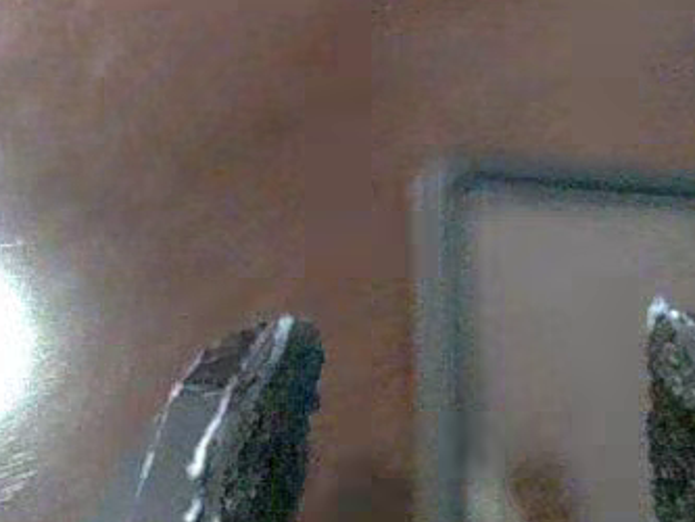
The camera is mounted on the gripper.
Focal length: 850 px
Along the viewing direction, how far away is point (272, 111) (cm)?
Close to 15.8cm.

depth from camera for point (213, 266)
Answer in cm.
Depth: 14.2cm.

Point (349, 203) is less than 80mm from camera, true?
no

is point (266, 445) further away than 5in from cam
no

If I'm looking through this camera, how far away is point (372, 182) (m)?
0.151m from the camera.

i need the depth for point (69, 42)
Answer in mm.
Maybe 161mm.

